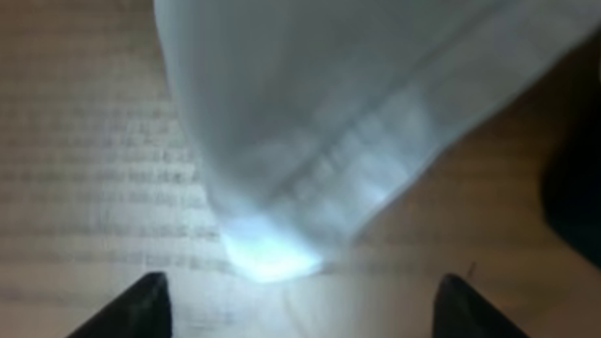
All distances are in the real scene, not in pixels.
Q: Give an estimate of the distance between the spot at pixel (429, 52) and the spot at pixel (283, 228). Roughly is fine.
A: 6 centimetres.
Q: please estimate depth for the spot at pixel (341, 67)
Roughly is fine.
A: 12 centimetres.
Q: Is the spot at pixel (7, 129) less than 20 centimetres from the camera?
A: Yes.
